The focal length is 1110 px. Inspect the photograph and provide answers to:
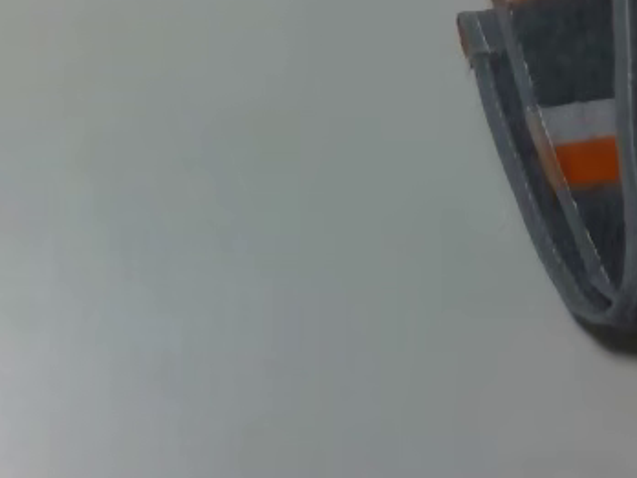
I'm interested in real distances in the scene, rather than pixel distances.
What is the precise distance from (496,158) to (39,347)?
16.6cm

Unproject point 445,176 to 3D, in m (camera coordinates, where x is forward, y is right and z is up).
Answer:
(0.381, 0.043, 0.021)

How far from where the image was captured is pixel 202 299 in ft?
1.166

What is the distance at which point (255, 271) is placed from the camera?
36.1 cm

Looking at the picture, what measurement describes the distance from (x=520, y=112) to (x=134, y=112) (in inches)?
5.16

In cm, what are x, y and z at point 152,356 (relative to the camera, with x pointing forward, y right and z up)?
(34.7, -5.2, -3.7)

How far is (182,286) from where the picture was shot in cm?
35.7

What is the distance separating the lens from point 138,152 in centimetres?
37.5

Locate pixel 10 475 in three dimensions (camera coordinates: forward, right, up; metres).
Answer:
(0.329, -0.091, -0.070)

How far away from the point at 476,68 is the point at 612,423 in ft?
0.418

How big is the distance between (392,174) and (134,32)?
4.19 inches

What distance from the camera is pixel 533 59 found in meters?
0.373

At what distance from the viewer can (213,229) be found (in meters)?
0.366

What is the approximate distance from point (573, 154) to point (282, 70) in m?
0.105

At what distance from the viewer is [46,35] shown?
0.392 m

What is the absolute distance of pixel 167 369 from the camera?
0.345m

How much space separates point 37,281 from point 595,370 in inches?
7.03

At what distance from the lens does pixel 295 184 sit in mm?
375
